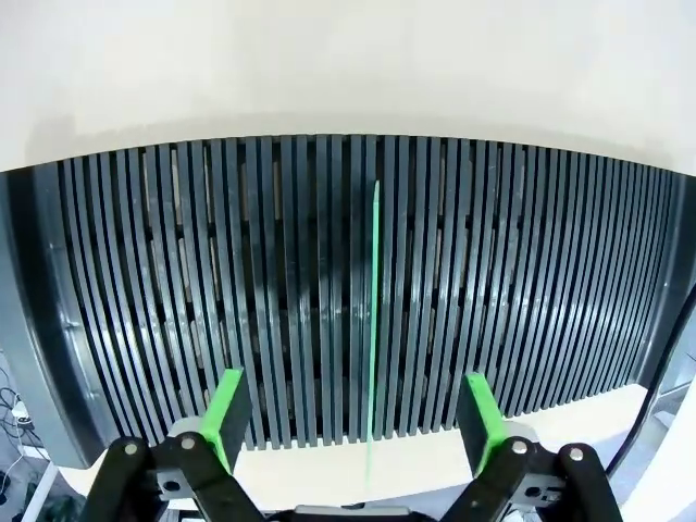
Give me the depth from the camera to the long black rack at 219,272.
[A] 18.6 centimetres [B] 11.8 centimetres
[A]
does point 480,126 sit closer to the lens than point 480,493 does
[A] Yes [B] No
[B]
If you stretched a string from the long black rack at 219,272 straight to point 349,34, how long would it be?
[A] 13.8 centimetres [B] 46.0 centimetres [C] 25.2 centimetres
[A]
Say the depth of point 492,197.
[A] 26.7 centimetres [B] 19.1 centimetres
[B]
